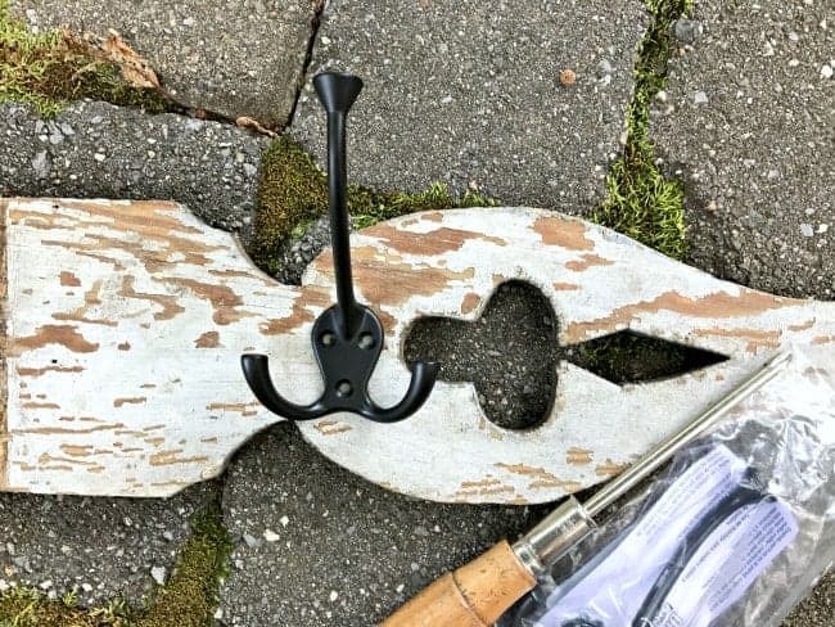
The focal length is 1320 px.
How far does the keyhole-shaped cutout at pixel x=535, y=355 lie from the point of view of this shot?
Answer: 64.5 centimeters
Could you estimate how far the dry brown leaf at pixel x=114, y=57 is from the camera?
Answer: 64.5 centimeters
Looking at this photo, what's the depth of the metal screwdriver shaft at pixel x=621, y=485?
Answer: 61.8 centimeters
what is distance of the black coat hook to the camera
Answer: 59.1 centimeters
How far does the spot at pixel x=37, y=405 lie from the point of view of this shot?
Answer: 60.4 centimeters
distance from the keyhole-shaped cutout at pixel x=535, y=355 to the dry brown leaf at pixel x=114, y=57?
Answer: 25.2 centimeters
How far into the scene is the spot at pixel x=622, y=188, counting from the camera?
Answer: 65.5 centimeters
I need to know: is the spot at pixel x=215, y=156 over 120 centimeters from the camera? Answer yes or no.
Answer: no
